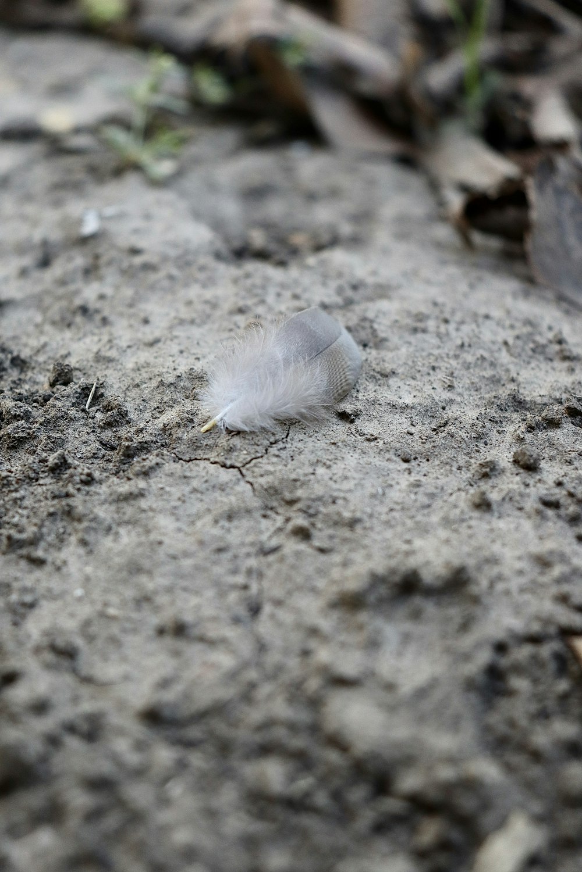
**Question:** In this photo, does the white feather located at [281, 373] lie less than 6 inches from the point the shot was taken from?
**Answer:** No

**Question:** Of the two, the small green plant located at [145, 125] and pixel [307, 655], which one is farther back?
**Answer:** small green plant located at [145, 125]

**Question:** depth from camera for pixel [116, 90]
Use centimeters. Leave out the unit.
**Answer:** 42.4

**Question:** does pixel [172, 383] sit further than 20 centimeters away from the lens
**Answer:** Yes

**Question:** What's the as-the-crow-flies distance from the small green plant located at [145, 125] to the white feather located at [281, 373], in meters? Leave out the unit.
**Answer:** 0.173

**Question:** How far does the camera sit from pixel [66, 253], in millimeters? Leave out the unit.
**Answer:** 332

